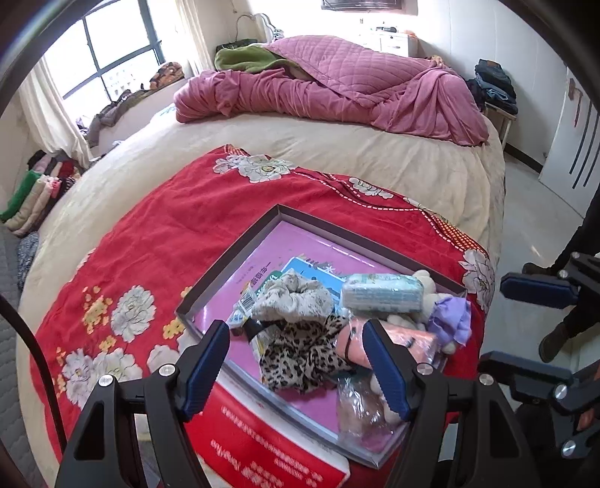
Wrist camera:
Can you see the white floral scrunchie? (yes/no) yes
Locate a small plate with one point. I can't answer that: there isn't a small plate in the photo.
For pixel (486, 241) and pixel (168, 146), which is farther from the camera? Pixel (168, 146), by depth.
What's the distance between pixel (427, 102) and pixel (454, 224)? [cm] Around 46.4 centimeters, point to point.
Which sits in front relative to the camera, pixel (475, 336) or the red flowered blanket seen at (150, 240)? Pixel (475, 336), it seems.
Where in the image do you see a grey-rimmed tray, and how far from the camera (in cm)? (240, 250), 33.4 centimeters
